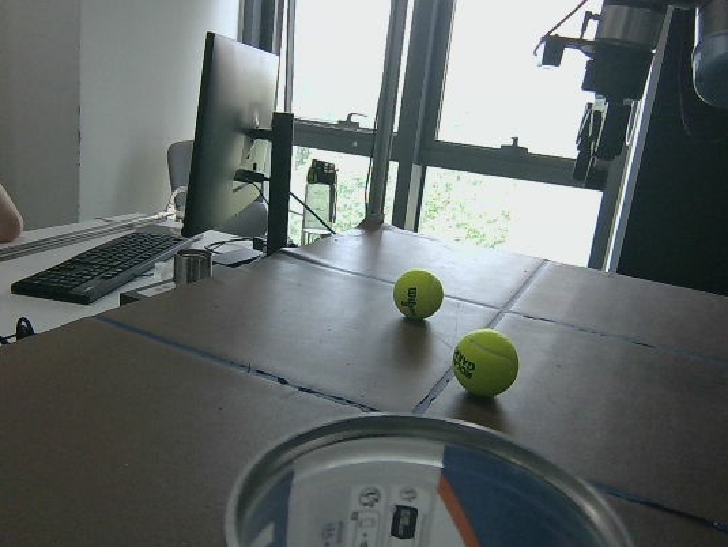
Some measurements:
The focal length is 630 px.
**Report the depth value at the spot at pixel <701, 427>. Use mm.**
639 mm

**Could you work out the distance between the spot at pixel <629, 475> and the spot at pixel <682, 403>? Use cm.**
19.7 cm

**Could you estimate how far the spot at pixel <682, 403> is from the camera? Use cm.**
69.2 cm

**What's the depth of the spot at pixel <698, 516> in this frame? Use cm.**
49.3 cm

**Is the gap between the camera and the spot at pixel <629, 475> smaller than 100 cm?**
Yes

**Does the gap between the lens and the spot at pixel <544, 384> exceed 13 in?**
Yes

